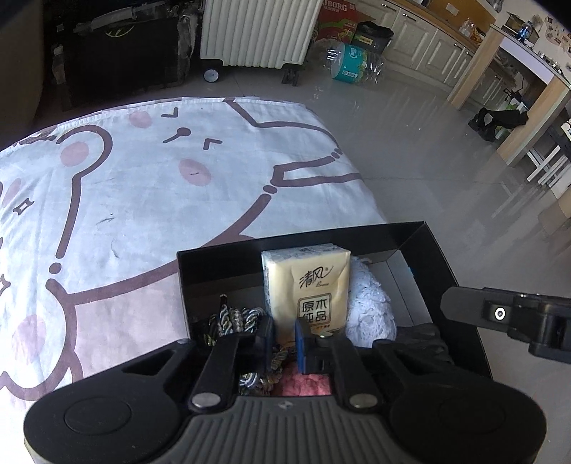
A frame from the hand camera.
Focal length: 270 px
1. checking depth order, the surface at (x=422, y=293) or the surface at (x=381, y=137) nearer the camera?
The surface at (x=422, y=293)
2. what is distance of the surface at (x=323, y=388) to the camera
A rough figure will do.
14 cm
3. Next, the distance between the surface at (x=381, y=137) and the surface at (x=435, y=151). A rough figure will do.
26 cm
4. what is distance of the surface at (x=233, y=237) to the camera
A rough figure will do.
23 cm
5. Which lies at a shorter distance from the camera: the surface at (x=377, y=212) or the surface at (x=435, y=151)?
The surface at (x=377, y=212)
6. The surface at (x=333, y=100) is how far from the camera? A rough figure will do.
78 cm
